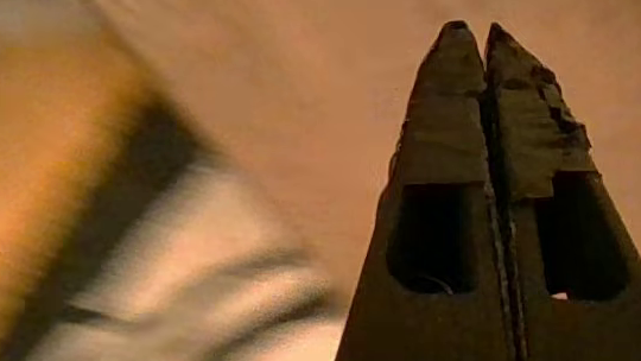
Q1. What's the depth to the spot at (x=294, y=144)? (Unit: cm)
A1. Around 67.2 cm.

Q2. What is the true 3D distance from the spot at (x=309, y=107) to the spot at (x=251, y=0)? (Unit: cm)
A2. I get 10.3 cm.

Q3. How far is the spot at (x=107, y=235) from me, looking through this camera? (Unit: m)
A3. The camera is 0.707 m from the spot at (x=107, y=235).

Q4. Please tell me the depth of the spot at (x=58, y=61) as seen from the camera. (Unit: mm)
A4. Maybe 631 mm.

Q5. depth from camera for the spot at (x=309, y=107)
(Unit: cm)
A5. It's 65.4 cm away.

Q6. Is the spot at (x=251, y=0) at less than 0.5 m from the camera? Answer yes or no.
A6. no

